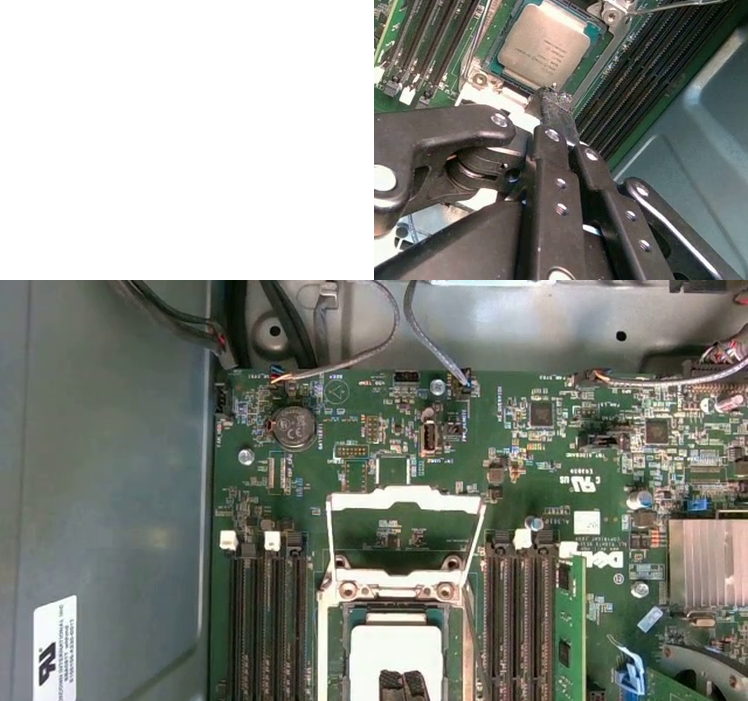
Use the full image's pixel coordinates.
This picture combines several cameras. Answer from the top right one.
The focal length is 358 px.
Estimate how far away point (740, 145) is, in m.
0.173
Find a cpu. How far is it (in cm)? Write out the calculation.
Position in the image: (544, 45)
Edge pixels: (522, 81), (566, 11)
Size in the image = sqrt((566 - 522)**2 + (81 - 11)**2) = 83 px
Actual size ~ 4.7 cm
Distance = focal length * actual size / size in the image = 358 * 4.7 / 83 = 20.3 cm
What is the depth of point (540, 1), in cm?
19.2
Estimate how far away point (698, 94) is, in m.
0.217
